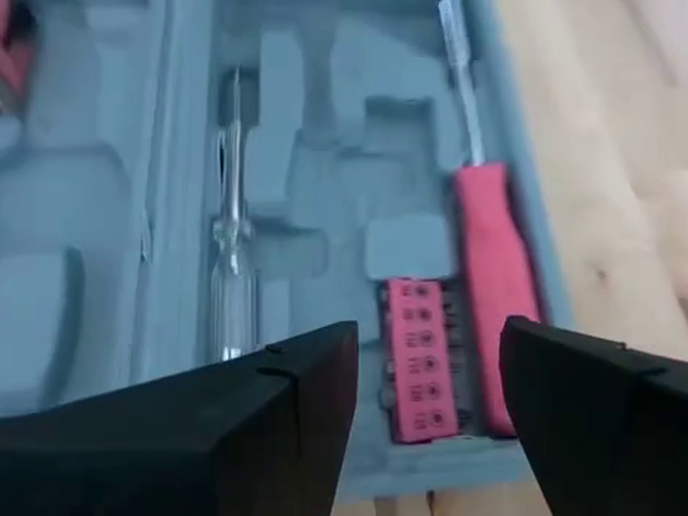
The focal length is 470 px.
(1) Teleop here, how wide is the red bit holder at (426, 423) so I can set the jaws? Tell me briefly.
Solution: About 1.7 cm.
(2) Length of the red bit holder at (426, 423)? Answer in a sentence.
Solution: It comes to about 4.8 cm.
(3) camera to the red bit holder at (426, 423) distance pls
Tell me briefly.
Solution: About 13.5 cm.
